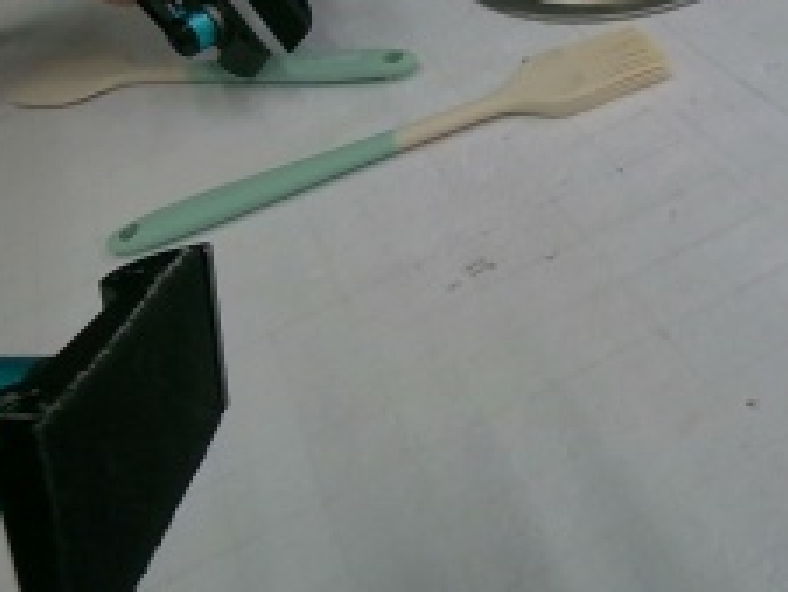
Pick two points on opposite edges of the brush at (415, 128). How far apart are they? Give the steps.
Actual size ≈ 19.3 cm
Opposite edges: (137, 217), (661, 50)
Apparent size = √((661 - 137)² + (217 - 50)²) = 550 px
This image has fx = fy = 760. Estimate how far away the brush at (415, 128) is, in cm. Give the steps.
Distance from the camera = focal length × actual size / apparent size = 760 × 19.3 / 550 = 26.7 cm
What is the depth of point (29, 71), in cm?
37.6
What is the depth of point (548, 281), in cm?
21.5
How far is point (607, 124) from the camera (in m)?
0.255
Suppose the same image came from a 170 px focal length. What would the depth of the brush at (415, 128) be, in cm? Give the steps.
Distance from the camera = focal length × actual size / apparent size = 170 × 19.3 / 550 = 6.0 cm
